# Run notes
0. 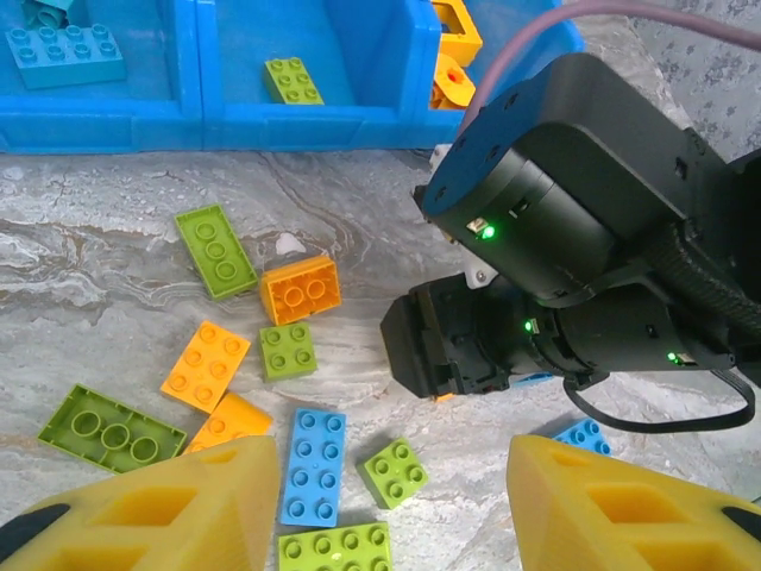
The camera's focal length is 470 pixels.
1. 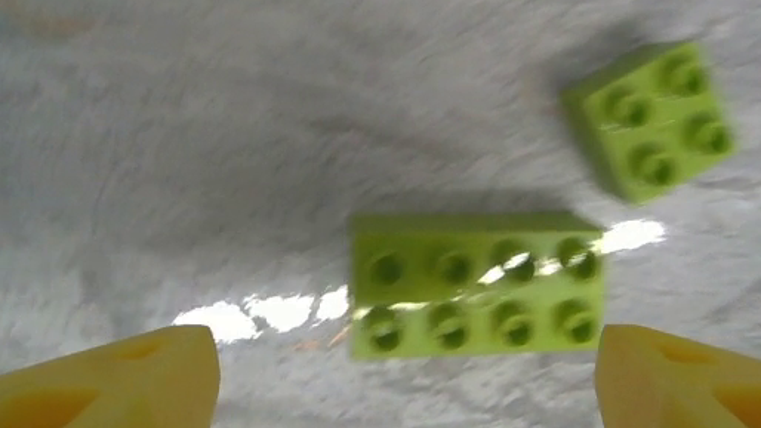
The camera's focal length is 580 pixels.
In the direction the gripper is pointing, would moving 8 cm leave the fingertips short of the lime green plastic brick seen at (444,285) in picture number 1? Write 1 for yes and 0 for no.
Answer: 0
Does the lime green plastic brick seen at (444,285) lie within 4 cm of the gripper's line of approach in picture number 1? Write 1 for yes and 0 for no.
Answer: 1
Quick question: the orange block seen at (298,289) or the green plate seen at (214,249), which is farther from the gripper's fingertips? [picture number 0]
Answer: The green plate.
